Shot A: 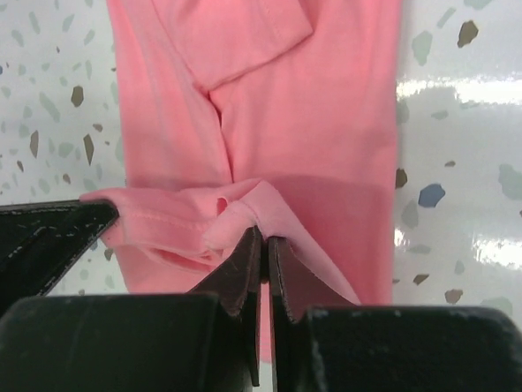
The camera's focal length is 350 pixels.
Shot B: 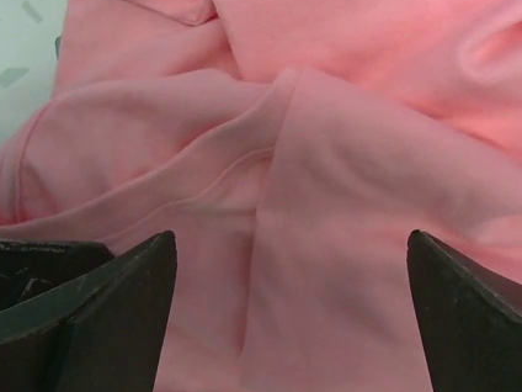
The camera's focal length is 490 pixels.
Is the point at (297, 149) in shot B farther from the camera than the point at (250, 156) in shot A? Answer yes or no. No
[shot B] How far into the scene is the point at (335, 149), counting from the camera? 15.1 cm
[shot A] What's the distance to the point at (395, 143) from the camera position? 19.4 cm
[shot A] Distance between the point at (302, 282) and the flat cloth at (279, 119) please 14.9 cm
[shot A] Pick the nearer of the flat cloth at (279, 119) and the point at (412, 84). The point at (412, 84)
